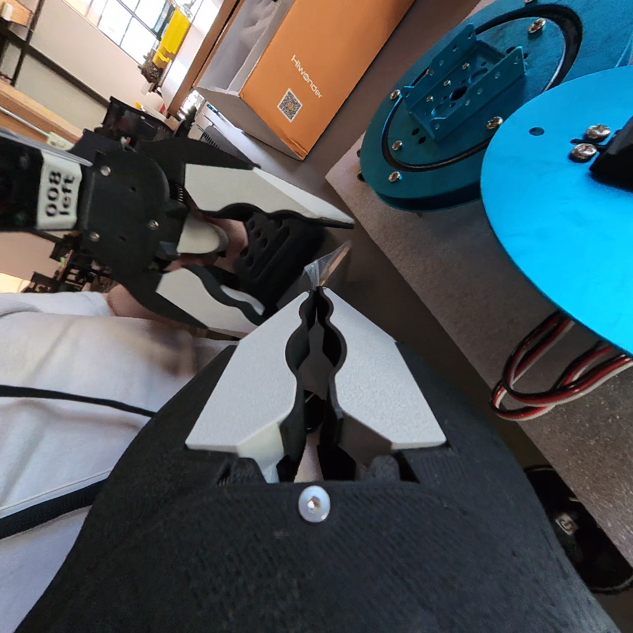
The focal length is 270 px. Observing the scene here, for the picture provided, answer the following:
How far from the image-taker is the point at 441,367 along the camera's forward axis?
0.449ft

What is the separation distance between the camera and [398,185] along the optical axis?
0.147 metres

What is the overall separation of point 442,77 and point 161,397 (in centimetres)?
28.4

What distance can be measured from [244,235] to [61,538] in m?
0.211

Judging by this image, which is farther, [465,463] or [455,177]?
[455,177]

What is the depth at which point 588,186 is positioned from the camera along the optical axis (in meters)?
0.077

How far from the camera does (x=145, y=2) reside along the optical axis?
461.8 centimetres

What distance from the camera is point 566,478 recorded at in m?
0.095

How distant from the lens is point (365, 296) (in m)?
0.184

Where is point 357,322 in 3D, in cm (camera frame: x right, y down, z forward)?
(1.6, 0.2, 10.7)

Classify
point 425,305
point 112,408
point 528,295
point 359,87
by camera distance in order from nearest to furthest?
point 528,295 → point 425,305 → point 112,408 → point 359,87

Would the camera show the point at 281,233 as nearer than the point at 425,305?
No

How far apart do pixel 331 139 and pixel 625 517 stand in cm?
32.7

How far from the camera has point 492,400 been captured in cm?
10.7

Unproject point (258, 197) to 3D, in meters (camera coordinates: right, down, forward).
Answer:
(-0.033, -0.068, 0.155)

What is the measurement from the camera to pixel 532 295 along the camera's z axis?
0.388ft

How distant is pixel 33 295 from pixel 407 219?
373mm

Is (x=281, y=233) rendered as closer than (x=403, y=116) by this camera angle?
No

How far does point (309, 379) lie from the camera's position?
0.643 feet

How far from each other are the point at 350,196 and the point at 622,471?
215mm

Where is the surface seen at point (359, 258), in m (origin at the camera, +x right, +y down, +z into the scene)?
(0.032, -0.044, 0.200)

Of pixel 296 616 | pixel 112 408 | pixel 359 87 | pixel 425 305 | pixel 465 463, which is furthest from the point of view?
pixel 359 87

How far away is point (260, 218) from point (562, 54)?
23.1 cm
